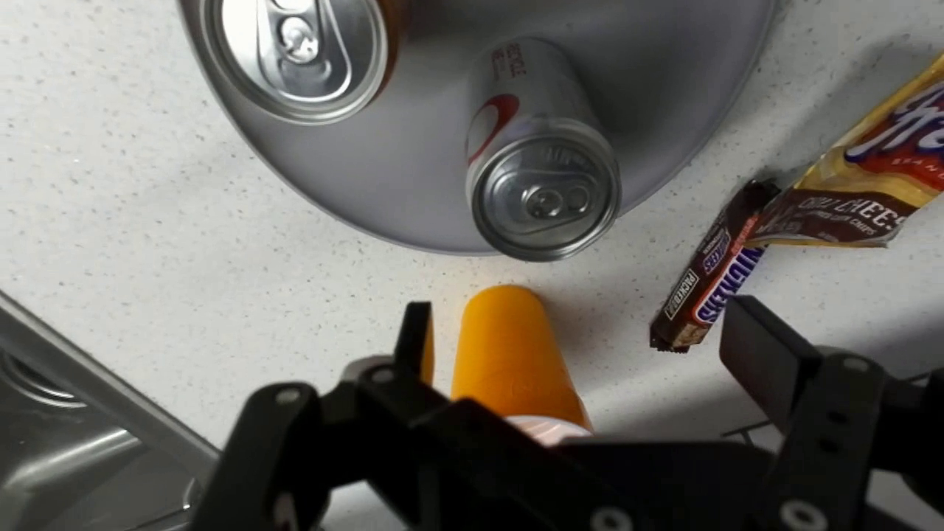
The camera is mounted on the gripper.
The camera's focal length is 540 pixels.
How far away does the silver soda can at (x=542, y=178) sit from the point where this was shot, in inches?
It's roughly 7 in from the lens.
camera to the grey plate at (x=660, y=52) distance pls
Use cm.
It's roughly 27 cm from the lens.
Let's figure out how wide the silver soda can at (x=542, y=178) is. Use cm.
roughly 5 cm
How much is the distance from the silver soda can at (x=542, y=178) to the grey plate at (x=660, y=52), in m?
Somewhere around 0.13 m.
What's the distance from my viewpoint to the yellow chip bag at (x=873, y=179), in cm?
27 cm or so.
